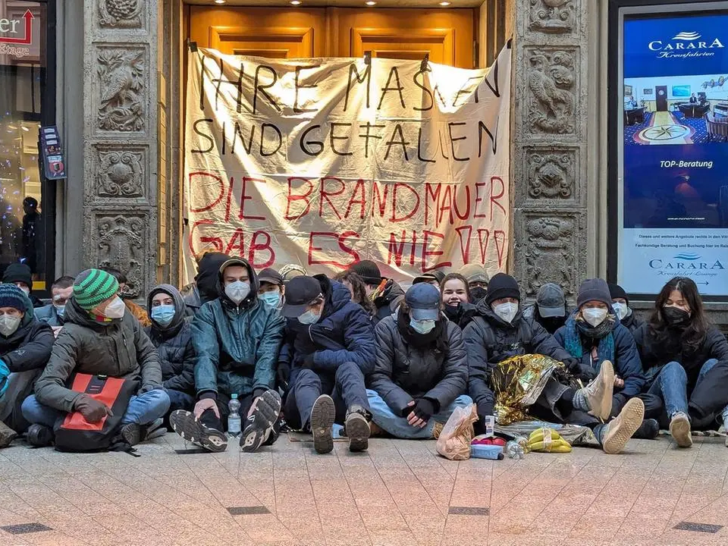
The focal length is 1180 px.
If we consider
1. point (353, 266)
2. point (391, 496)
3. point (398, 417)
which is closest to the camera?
point (391, 496)

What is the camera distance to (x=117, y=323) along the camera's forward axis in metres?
8.32

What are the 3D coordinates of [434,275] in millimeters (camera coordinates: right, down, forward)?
(617, 23, 10303)

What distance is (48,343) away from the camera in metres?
8.29

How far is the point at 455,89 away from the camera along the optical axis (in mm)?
11650

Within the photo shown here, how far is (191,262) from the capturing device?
11.5 m

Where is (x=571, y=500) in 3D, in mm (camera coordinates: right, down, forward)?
(1127, 1235, 6452)

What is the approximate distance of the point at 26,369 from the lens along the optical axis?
8207 mm

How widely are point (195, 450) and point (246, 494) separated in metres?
1.58

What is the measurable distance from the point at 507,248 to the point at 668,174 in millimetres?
1678

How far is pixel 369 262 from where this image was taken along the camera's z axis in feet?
34.6

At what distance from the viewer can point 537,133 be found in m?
11.1

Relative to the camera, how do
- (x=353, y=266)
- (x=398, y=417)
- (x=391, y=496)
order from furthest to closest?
(x=353, y=266)
(x=398, y=417)
(x=391, y=496)

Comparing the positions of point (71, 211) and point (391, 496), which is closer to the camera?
point (391, 496)

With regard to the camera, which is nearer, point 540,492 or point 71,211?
point 540,492

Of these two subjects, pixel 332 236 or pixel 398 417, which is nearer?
pixel 398 417

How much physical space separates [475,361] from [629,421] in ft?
4.45

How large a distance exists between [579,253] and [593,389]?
314 centimetres

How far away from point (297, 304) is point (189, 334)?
1.07m

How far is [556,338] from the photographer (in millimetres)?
9186

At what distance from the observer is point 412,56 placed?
1252cm

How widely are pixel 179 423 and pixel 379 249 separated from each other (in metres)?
4.14

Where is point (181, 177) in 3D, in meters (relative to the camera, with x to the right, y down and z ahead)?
(-1.84, -0.97, 11.82)
